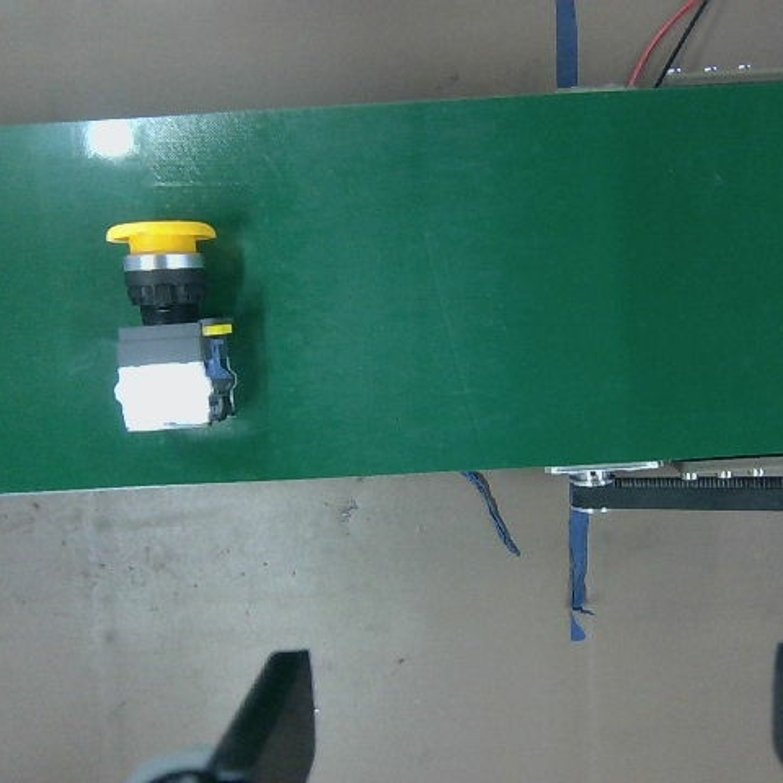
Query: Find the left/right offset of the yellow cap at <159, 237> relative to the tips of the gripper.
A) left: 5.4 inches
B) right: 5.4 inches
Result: A
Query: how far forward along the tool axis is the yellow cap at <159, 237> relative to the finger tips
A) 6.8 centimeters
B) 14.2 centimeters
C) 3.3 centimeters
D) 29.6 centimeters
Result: B
